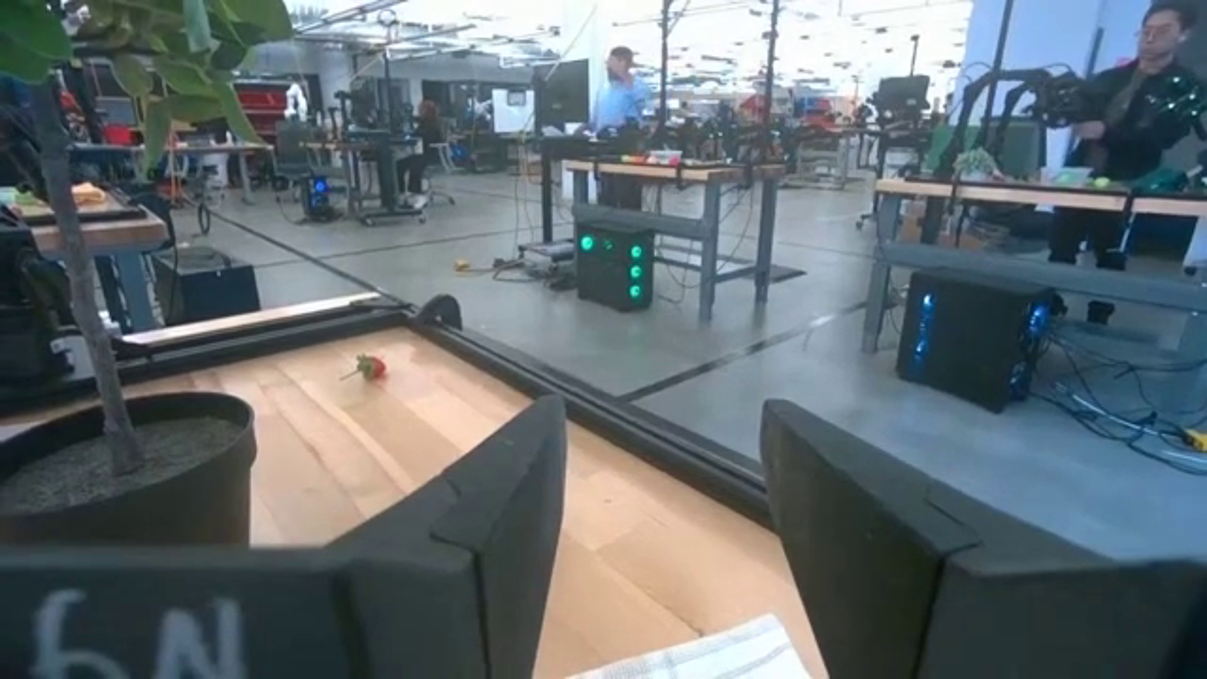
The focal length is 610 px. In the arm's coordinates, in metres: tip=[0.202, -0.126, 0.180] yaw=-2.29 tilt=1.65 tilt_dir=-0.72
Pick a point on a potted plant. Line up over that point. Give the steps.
Potted plant: at (127, 472)
Where the gripper would land: below the picture
Offset right in the picture ≈ -0.266 m
Offset up in the picture ≈ 0.186 m
Picture right, in the arm's axes = (cos(yaw), sin(yaw)) = (cos(-2.29), sin(-2.29)) = (-0.659, -0.752)
Picture up, in the arm's axes = (-sin(yaw), cos(yaw)) = (0.752, -0.659)
Move = offset right * picture right + offset up * picture up = -0.266 * (-0.659, -0.752) + 0.186 * (0.752, -0.659) = (0.315, 0.077) m
Target = tip + move = (0.202, -0.126) + (0.315, 0.077) = (0.517, -0.049) m
Distance to move = sqrt(0.315^2 + 0.077^2) = 0.324 m
Lined up before the move (within 0.02 m)? 0.324 >= 0.02, so no
